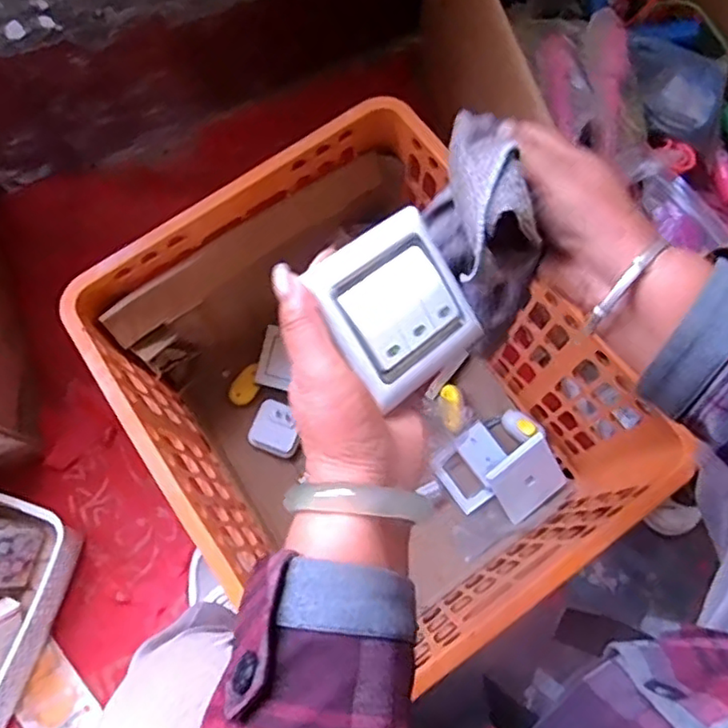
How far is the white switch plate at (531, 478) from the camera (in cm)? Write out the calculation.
Endpoints: (497, 499), (556, 459)
Real span ≈ 8.6 cm
Span in pixels = √((556 - 497)² + (499 - 459)²) = 71 px
Focal length ≈ 630 px
Distance from the camera = focal length · real span / span in pixels = 630 · 8.6 / 71 = 76.3 cm
